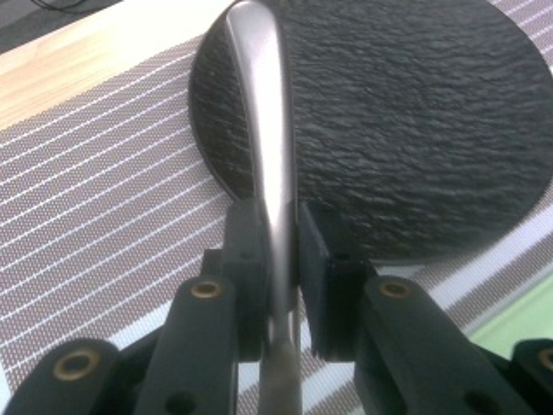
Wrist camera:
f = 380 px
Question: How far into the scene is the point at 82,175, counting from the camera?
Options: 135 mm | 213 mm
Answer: 213 mm

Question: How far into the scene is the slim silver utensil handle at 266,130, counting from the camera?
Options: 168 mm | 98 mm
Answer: 98 mm

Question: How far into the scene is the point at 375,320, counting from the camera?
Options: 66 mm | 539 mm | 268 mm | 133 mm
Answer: 66 mm

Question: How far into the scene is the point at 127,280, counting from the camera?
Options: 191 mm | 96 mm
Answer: 191 mm

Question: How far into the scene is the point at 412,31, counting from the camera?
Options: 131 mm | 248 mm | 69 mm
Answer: 248 mm

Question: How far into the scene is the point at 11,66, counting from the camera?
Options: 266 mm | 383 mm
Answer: 266 mm

